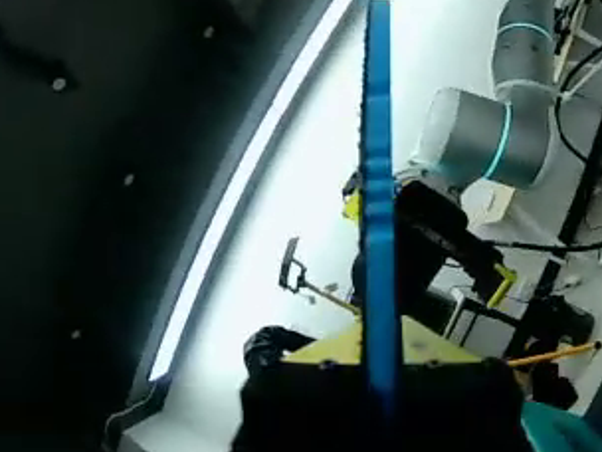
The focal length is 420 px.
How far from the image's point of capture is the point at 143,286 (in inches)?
137.46

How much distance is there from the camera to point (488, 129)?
0.397 meters

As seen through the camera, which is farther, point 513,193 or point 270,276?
point 270,276

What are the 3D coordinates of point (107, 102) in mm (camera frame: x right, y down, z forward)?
(-1444, -834, 2721)

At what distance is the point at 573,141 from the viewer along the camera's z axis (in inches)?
110.71

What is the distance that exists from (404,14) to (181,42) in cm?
187.2

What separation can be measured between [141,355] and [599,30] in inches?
197.47

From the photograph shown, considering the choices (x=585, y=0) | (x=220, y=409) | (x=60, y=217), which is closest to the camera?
(x=585, y=0)

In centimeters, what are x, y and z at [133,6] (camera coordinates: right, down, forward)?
(-123.4, -143.9, 244.6)

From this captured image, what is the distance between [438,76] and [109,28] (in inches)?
98.05

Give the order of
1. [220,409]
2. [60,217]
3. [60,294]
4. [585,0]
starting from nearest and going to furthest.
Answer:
[585,0], [60,217], [60,294], [220,409]

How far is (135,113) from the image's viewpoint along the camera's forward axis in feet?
9.949

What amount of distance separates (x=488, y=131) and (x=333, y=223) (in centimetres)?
279.2

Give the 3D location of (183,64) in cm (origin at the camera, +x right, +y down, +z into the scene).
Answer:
(-102.6, -129.4, 320.3)

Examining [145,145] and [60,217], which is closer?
[60,217]

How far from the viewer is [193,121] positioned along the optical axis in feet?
11.256

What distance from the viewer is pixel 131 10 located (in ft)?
8.026

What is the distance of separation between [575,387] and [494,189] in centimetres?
165.6

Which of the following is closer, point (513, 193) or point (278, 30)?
point (513, 193)

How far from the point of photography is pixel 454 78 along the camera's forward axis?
295.8 cm

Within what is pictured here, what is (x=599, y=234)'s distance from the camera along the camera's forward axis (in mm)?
2281

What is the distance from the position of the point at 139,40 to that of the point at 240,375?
2740 millimetres

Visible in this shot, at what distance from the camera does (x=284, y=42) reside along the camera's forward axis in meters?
3.247
